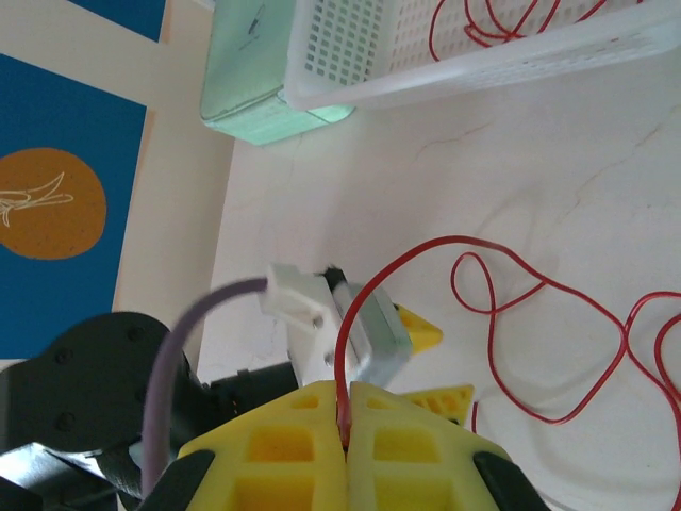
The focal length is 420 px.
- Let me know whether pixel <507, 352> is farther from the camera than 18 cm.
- Yes
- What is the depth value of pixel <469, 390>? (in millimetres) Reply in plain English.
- Pixel <469, 390> has a depth from the camera of 255 mm.
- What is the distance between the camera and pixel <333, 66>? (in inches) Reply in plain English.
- From the lens, pixel <333, 66> is about 17.3 in away.
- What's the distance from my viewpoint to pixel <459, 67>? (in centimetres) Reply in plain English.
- The distance between the lens and pixel <459, 67> is 27.2 cm.
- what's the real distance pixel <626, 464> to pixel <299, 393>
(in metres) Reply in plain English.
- Pixel <626, 464> and pixel <299, 393> are 0.281 m apart.
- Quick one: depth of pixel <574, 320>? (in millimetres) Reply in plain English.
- In camera coordinates, pixel <574, 320> has a depth of 297 mm.
